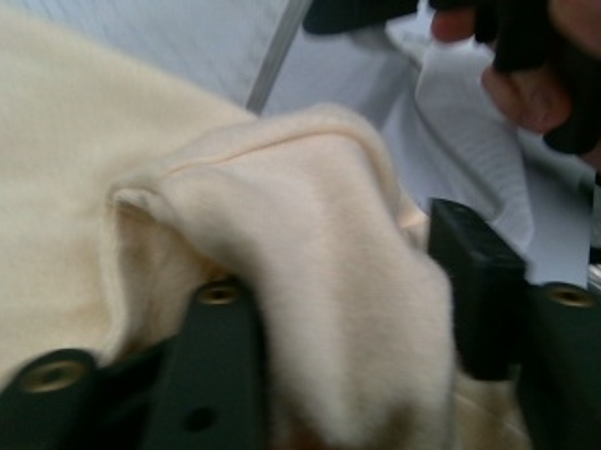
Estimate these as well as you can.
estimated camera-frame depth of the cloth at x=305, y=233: 3 in.
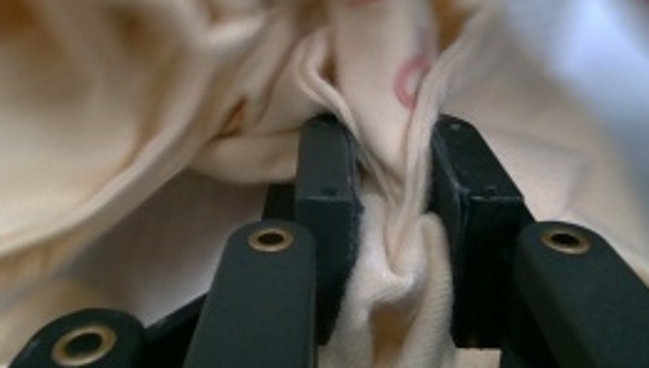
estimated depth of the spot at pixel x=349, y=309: 3 in.
